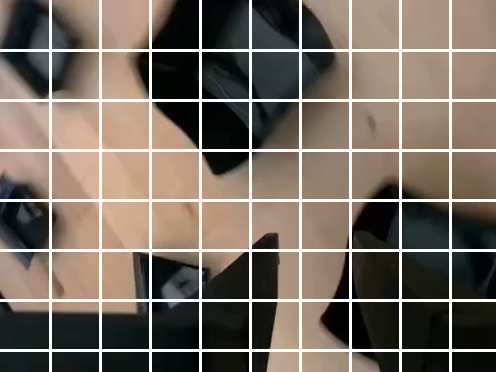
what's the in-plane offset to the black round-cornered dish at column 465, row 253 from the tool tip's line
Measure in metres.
0.080 m to the right / 0.032 m down

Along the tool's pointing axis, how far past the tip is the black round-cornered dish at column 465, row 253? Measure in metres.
0.046 m

